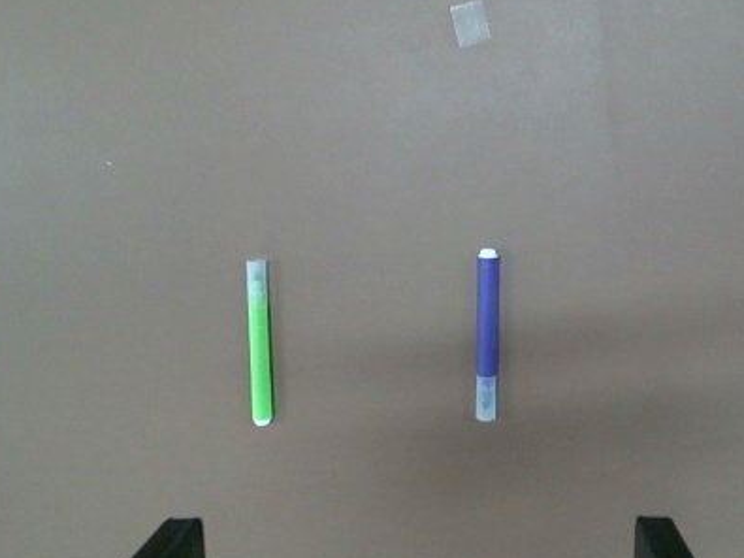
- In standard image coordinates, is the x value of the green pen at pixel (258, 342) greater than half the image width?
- no
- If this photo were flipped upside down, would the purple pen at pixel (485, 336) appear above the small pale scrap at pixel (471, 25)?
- yes
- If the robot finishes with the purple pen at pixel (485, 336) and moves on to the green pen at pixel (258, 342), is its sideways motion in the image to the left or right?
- left
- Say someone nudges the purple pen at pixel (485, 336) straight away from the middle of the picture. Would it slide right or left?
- right
